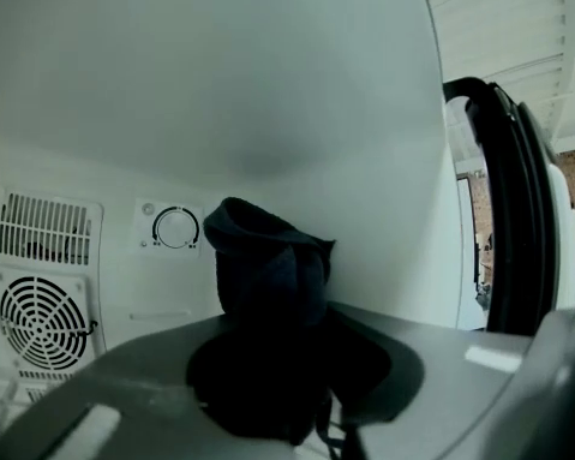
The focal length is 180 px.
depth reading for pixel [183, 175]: 0.153 metres
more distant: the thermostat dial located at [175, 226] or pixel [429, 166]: The thermostat dial located at [175, 226]
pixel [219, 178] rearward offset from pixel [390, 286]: 0.074 metres
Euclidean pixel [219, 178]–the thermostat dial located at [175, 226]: 0.064 metres
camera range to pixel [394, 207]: 0.083 metres
